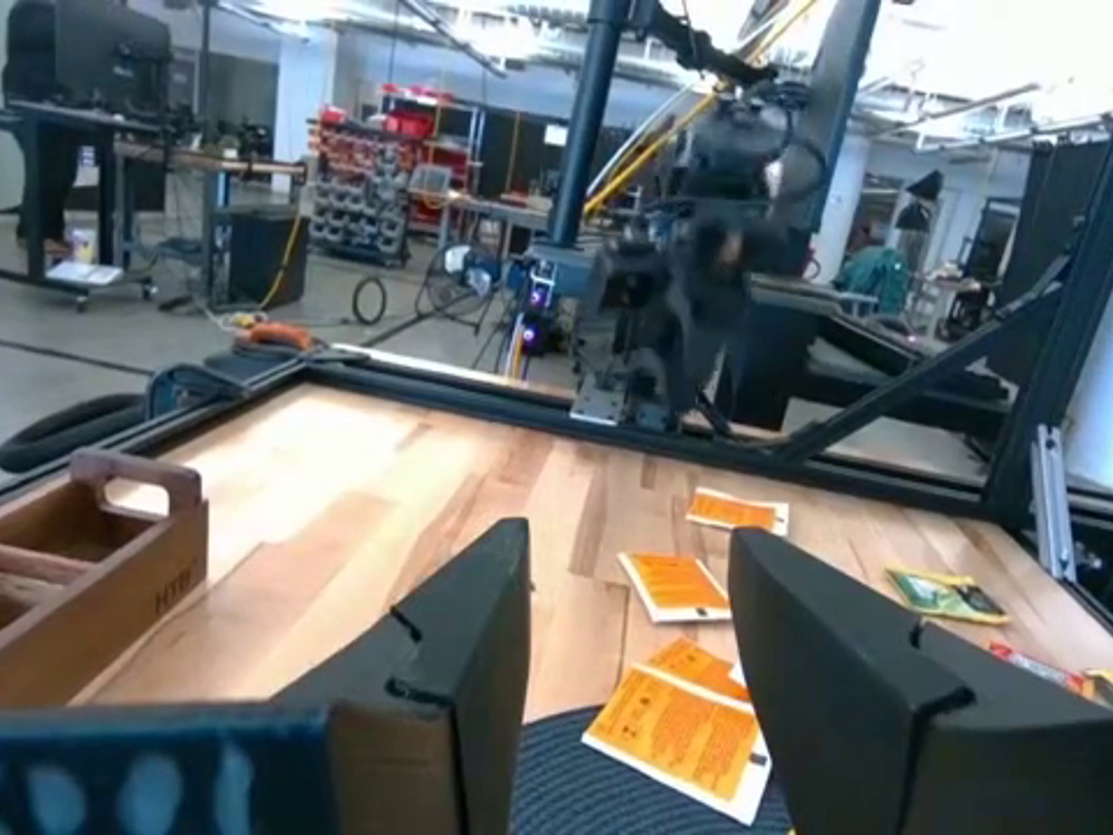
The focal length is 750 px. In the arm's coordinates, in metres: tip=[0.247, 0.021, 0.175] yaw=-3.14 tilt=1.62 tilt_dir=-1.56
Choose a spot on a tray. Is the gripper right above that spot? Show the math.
Tray: pixel (24, 569)
Going straight down, the gripper lands: below the picture
Error right in the picture ≈ -0.199 m
Error up in the picture ≈ 0.149 m
Picture right, in the arm's axes = (cos(yaw), sin(yaw)) = (cos(-3.14), sin(-3.14)) = (-1.000, -0.002)
Picture up, in the arm's axes = (-sin(yaw), cos(yaw)) = (0.002, -1.000)
Move = error right × picture right + error up × picture up = -0.199 × (-1.000, -0.002) + 0.149 × (0.002, -1.000) = (0.199, -0.149) m
Goal = tip + move = (0.247, 0.021) + (0.199, -0.149) = (0.446, -0.128) m
Length of the move = √(0.199² + (-0.149)²) = 0.249 m
Lined up (within 0.02 m)? 0.249 ≥ 0.02, so no
